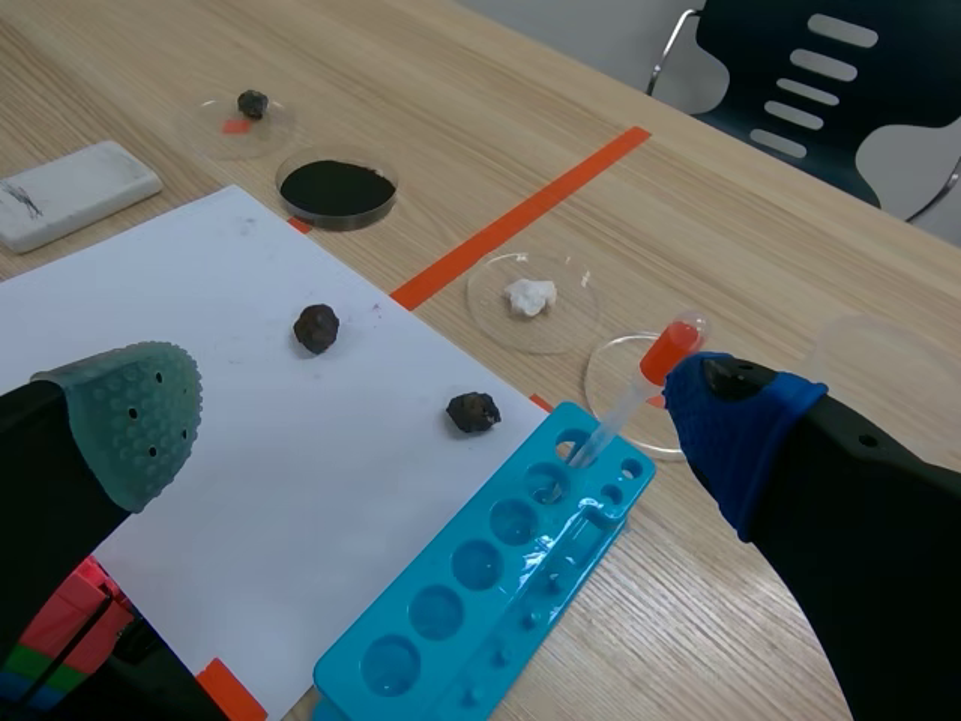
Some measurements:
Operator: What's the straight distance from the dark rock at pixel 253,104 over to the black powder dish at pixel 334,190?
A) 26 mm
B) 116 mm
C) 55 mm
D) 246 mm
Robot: B) 116 mm
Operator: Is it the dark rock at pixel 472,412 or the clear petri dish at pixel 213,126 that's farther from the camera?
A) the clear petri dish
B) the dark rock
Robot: A) the clear petri dish
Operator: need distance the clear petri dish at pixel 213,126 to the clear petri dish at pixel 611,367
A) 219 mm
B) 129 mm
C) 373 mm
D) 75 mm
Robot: C) 373 mm
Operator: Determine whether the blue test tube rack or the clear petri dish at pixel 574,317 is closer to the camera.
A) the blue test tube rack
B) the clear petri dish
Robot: A) the blue test tube rack
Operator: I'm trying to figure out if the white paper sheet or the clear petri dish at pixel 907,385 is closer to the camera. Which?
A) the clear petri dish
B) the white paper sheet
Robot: B) the white paper sheet
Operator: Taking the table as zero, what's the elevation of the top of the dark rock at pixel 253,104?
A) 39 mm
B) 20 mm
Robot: B) 20 mm
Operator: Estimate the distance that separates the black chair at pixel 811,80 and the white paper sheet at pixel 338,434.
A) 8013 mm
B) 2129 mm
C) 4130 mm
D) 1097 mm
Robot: D) 1097 mm
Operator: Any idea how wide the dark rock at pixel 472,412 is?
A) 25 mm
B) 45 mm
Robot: A) 25 mm
